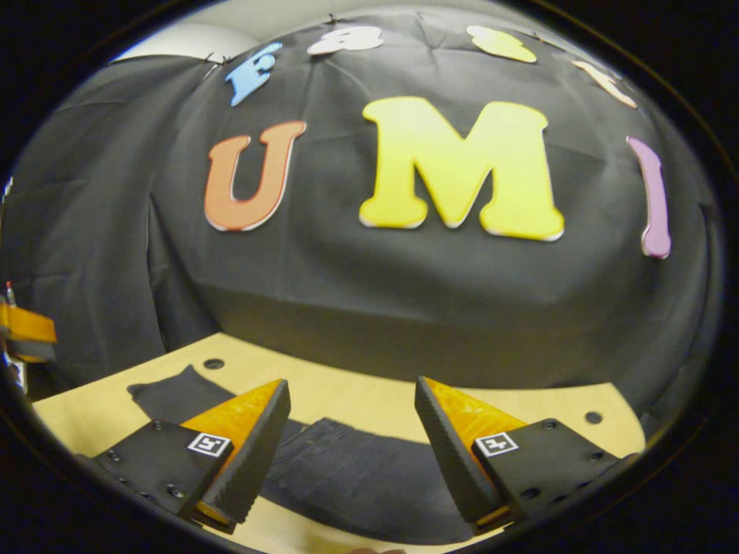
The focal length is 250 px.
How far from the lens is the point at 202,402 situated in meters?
0.406

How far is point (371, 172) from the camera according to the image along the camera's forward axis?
518 millimetres

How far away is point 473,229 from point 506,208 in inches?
3.66

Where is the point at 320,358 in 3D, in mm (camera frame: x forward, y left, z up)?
(683, 143, -276)

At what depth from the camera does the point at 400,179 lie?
49.9 centimetres

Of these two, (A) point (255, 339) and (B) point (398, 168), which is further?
(A) point (255, 339)

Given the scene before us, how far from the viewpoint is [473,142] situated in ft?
1.444

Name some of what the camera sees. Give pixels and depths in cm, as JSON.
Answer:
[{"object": "table", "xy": [352, 397], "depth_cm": 57.7}, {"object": "jeans", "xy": [352, 469], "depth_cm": 31.5}]

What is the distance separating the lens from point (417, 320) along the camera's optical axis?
546 mm

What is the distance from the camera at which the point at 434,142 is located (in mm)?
466

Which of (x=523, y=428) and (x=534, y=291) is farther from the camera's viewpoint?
(x=534, y=291)

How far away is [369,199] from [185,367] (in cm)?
76.7

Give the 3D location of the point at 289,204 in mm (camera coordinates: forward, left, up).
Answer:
(570, 197, 209)

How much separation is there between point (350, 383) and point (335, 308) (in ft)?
0.880

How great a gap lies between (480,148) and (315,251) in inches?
18.79

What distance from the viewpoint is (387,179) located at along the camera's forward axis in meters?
0.505

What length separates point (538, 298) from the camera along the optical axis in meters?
0.458

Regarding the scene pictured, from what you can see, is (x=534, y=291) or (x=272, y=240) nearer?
(x=534, y=291)
